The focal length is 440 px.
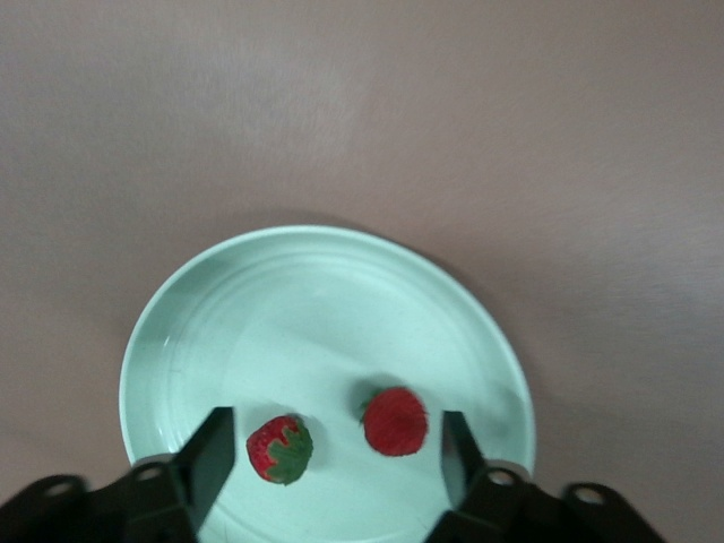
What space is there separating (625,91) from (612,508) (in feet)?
0.540

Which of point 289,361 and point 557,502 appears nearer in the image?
point 557,502

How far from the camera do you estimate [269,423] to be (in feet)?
0.711

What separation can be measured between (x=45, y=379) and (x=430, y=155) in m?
0.253

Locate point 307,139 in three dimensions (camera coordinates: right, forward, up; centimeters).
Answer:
(-2.7, 20.6, 6.4)

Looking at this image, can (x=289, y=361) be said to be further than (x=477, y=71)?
Yes

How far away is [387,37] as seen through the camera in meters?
0.192

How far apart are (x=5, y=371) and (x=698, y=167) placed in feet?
1.240

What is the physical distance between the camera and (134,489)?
104mm

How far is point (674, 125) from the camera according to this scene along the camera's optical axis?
0.182 m

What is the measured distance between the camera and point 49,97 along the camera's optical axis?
221 millimetres

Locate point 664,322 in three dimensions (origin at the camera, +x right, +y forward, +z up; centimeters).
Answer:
(13.6, 19.8, -2.1)

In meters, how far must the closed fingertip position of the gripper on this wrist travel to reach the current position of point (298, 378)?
0.066

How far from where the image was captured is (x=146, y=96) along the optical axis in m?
0.214

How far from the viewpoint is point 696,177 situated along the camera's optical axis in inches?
7.28

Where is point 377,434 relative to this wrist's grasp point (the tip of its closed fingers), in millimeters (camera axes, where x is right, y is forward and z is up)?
(16, 33, -9)

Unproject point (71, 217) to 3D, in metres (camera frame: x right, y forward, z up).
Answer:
(-0.157, 0.233, 0.031)

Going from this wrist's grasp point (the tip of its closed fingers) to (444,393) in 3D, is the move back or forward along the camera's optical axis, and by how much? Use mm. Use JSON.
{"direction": "forward", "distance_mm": 48}

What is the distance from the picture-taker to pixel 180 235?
0.225 m

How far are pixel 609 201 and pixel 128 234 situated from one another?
0.236 metres

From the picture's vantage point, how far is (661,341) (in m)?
0.200

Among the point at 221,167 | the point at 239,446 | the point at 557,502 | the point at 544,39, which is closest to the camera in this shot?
the point at 557,502

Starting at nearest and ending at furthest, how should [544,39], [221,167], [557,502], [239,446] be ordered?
[557,502], [544,39], [221,167], [239,446]

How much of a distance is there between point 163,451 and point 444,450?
0.160 m

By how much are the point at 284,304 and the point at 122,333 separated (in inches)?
3.91

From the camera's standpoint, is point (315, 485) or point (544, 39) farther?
point (315, 485)

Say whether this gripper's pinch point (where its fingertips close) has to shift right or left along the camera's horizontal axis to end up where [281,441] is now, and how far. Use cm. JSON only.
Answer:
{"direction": "left", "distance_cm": 3.0}
